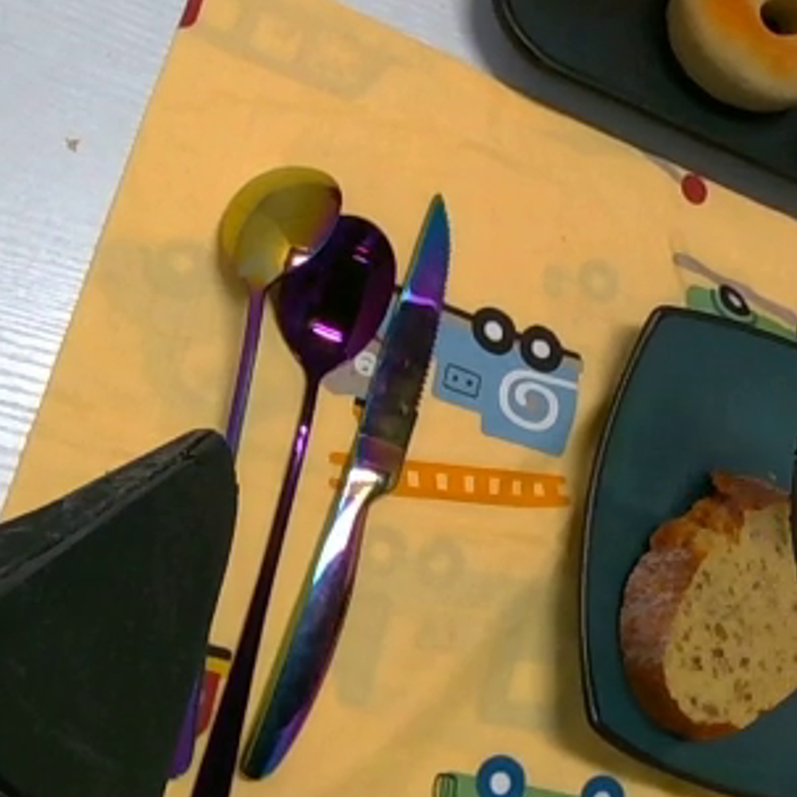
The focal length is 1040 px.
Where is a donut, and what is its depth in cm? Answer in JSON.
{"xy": [756, 17], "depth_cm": 46.6}
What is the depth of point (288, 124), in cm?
38.3
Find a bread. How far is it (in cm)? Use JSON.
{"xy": [714, 632], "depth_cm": 37.8}
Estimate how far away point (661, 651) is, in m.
0.363
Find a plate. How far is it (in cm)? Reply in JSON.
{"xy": [719, 395], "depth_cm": 42.8}
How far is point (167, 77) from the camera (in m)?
0.366
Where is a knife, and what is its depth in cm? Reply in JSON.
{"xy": [411, 338], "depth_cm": 38.6}
